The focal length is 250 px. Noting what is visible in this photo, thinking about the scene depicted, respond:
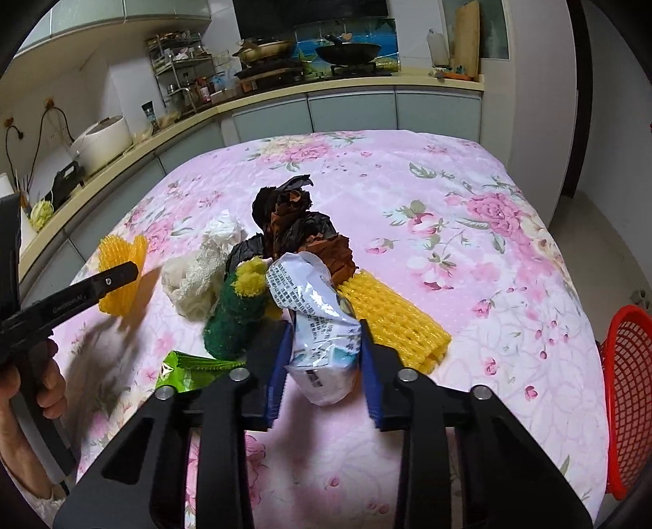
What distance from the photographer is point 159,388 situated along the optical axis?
0.063 m

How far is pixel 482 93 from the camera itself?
0.680 m

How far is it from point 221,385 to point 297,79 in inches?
48.83

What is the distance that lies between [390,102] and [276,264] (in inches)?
39.74

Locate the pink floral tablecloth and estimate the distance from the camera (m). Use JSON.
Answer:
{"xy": [448, 203], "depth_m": 0.219}

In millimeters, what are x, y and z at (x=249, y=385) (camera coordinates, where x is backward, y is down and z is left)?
(-72, 38, 24)

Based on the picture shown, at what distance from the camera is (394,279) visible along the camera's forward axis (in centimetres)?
17.3

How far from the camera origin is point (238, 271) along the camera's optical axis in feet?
0.412

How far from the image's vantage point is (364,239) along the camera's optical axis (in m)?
0.208

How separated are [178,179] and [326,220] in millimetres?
400

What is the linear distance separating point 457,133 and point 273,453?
116.6cm

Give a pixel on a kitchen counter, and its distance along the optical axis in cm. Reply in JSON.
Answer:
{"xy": [326, 85], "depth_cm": 81.8}

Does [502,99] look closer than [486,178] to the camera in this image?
No

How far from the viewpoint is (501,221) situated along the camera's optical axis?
19.0 centimetres

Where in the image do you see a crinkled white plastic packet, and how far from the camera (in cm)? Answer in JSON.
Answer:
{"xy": [318, 326], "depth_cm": 10.7}

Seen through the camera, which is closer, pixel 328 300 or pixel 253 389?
pixel 253 389

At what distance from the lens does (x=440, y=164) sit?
0.959 ft

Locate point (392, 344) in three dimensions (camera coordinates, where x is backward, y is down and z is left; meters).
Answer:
(-0.120, 0.039, -0.035)

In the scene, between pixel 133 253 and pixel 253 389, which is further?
pixel 133 253

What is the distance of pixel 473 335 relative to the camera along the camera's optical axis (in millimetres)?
127
